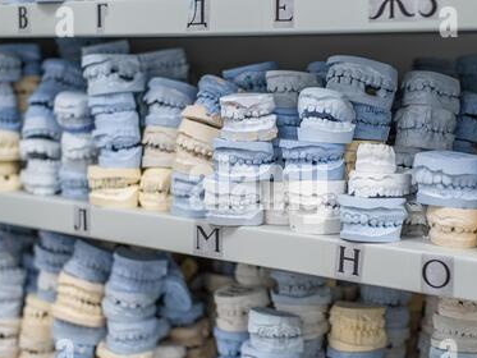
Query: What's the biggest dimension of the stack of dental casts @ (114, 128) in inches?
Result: 6.4 inches
